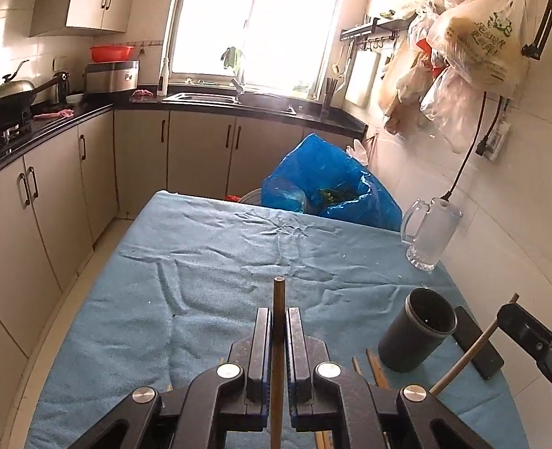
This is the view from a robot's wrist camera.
> In three-dimensional space, how far apart are pixel (332,82) and pixel (375,198), in metres?
approx. 1.31 metres
> From the camera, how far is pixel (475,107), in metres?
approx. 0.59 metres
> Measure pixel (463,327) to pixel (86,111), straight line. In metres, please.
approx. 1.65 metres
